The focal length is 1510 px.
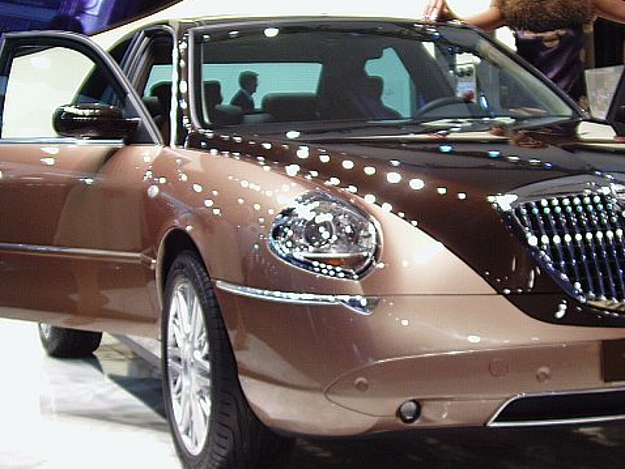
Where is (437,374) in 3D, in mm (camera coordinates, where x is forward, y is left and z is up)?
(3342, -277, -310)

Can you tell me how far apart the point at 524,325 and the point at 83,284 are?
1.73 m

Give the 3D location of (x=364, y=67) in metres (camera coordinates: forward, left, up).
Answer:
(4.65, -0.16, 0.52)

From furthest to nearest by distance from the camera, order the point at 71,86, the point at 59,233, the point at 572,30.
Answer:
the point at 71,86 > the point at 572,30 > the point at 59,233

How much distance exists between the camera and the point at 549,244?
3474 millimetres

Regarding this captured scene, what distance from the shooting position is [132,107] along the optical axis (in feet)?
14.9

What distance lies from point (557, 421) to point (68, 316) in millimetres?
1843

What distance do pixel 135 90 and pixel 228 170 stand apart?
3.03 feet

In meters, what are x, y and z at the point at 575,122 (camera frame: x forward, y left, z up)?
(4.45, -0.78, 0.33)

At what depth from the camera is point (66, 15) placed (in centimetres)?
951

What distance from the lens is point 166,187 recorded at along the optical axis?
4.10 m

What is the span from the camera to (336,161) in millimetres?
3713

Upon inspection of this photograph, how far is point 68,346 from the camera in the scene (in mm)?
6121

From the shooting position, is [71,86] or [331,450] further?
[71,86]

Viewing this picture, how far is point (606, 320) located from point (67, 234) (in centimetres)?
191

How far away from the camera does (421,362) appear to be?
3.33 metres

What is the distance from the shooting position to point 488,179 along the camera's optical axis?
3574 mm

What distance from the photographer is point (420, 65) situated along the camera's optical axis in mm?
4809

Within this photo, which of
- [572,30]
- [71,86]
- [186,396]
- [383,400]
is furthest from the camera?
[71,86]

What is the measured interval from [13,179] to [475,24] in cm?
198

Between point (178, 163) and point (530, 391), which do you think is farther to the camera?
point (178, 163)

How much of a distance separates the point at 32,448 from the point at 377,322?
1.55 meters

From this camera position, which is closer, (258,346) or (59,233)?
(258,346)
